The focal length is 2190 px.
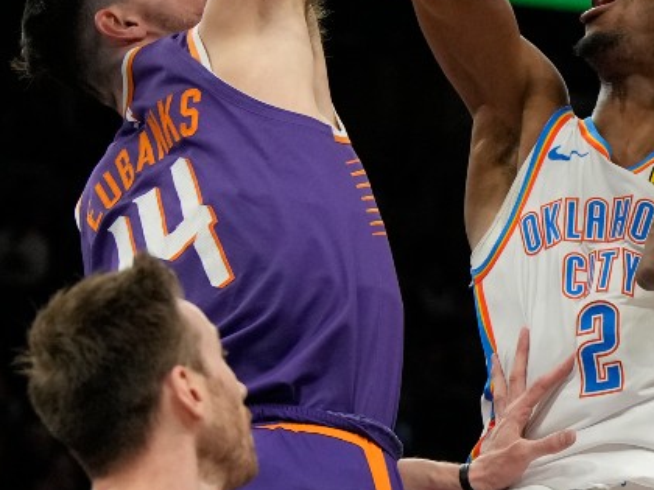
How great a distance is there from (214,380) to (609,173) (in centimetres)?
163

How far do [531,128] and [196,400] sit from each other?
5.97 feet

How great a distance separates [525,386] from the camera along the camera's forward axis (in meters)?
4.42

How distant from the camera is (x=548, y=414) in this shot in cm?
440

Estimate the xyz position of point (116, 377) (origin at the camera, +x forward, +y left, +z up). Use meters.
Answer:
(3.06, 0.29, -0.18)

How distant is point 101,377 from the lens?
10.0 feet

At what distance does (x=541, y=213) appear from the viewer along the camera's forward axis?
457cm

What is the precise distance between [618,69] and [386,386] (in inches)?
48.1

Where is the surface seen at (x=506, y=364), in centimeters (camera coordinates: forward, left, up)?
(447, -37, -25)

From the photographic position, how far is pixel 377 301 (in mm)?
3821

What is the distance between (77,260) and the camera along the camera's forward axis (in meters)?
16.1

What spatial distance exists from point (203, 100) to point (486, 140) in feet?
3.68

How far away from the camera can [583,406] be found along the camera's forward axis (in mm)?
4347

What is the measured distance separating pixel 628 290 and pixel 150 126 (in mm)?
1075

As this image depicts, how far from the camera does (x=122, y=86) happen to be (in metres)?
4.18

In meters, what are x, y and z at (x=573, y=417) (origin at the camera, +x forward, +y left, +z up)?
(4.36, -0.49, -0.35)

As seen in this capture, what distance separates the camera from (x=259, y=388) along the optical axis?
3663 millimetres

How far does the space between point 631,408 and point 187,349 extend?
1.47 meters
